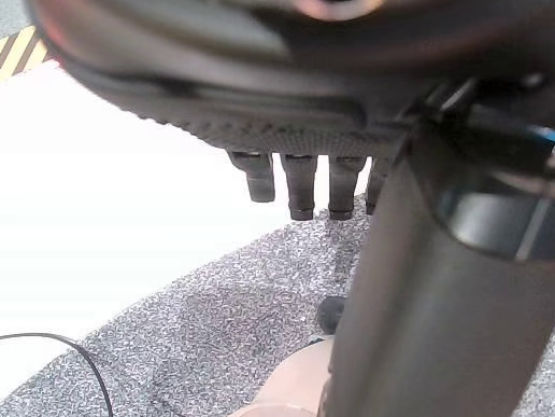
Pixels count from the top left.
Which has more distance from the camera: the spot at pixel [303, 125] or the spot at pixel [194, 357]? the spot at pixel [194, 357]
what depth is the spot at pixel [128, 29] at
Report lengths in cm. 7.4 cm
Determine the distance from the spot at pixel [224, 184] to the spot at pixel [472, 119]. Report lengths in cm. 48.7 cm
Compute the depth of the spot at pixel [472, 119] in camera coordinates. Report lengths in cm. 7.8 cm
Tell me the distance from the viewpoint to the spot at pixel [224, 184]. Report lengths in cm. 54.6 cm
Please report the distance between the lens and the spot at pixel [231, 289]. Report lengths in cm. 51.8 cm
